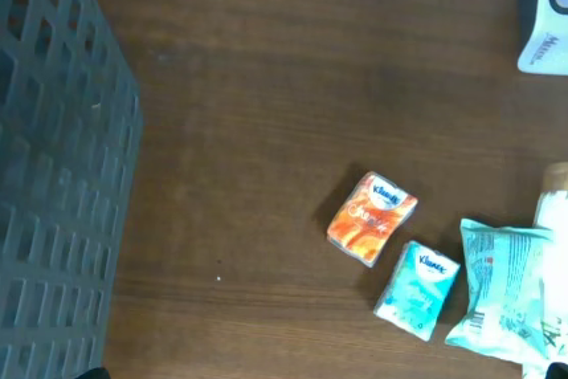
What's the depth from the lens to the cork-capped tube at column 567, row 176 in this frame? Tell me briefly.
It's about 39cm away.
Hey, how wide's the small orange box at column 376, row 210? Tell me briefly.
5cm, roughly.
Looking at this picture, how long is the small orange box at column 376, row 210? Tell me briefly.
It comes to about 8cm.
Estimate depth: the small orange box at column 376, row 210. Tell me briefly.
I'd say 40cm.
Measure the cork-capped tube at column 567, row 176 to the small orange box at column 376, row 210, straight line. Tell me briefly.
18cm
